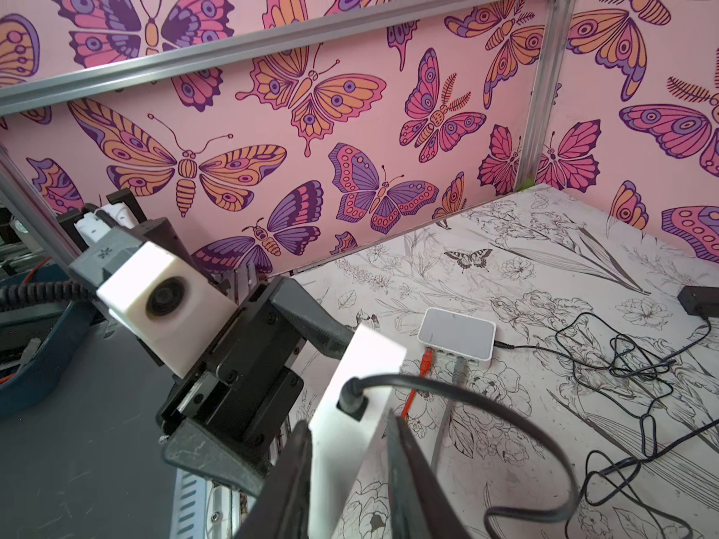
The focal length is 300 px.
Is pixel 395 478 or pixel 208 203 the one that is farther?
pixel 208 203

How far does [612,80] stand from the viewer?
22.81 inches

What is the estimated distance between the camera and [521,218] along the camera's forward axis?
672mm

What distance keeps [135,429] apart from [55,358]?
8.54 inches

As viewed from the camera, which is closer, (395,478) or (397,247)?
(395,478)

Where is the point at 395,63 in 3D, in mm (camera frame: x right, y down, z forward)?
(66, -362, 565)

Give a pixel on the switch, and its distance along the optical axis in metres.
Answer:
(345,444), 0.110 metres

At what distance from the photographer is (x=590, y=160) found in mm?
663

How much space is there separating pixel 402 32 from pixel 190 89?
37.9cm

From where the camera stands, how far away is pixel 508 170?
0.800 m

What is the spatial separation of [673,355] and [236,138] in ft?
2.369

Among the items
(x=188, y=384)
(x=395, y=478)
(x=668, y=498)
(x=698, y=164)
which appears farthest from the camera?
(x=698, y=164)

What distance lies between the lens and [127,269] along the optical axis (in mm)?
127

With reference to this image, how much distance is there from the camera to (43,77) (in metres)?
0.413

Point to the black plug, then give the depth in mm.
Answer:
(352, 396), 111 mm

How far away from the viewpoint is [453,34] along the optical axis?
572 millimetres

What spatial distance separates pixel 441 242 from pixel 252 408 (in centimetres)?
53.6

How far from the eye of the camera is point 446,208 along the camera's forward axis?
796 mm

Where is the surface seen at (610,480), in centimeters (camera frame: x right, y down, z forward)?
(26.0, 20.5, 33.1)
